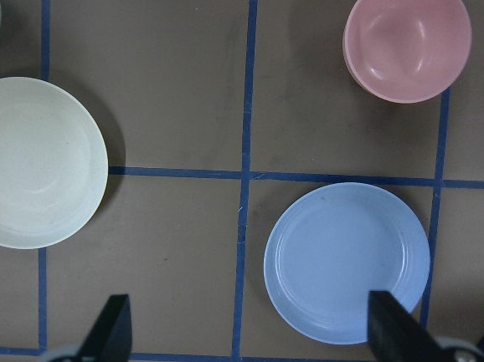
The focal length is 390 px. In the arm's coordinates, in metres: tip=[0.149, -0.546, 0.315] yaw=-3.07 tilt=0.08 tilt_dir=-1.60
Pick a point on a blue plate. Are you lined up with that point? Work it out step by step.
Blue plate: pixel (347, 262)
Where the gripper would land: (226, 201)
Gap right in the picture ≈ 0.149 m
Gap up in the picture ≈ -0.082 m
Picture right, in the arm's axes = (cos(yaw), sin(yaw)) = (cos(-3.07), sin(-3.07)) = (-0.997, -0.072)
Picture up, in the arm's axes = (-sin(yaw), cos(yaw)) = (0.072, -0.997)
Move = gap right * picture right + gap up * picture up = 0.149 * (-0.997, -0.072) + (-0.082) * (0.072, -0.997) = (-0.154, 0.071) m
Goal = tip + move = (0.149, -0.546) + (-0.154, 0.071) = (-0.005, -0.475) m
Distance to move = sqrt((-0.154)^2 + 0.071^2) = 0.170 m
Lined up (within 0.02 m)? 0.170 >= 0.02, so no
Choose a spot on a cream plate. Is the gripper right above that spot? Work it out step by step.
Cream plate: pixel (26, 162)
Where the gripper would land: (226, 201)
Gap right in the picture ≈ -0.242 m
Gap up in the picture ≈ 0.055 m
Picture right, in the arm's axes = (cos(yaw), sin(yaw)) = (cos(-3.07), sin(-3.07)) = (-0.997, -0.072)
Picture up, in the arm's axes = (-sin(yaw), cos(yaw)) = (0.072, -0.997)
Move = gap right * picture right + gap up * picture up = -0.242 * (-0.997, -0.072) + 0.055 * (0.072, -0.997) = (0.245, -0.037) m
Goal = tip + move = (0.149, -0.546) + (0.245, -0.037) = (0.394, -0.583) m
Distance to move = sqrt(0.245^2 + (-0.037)^2) = 0.248 m
Lined up (within 0.02 m)? 0.248 >= 0.02, so no
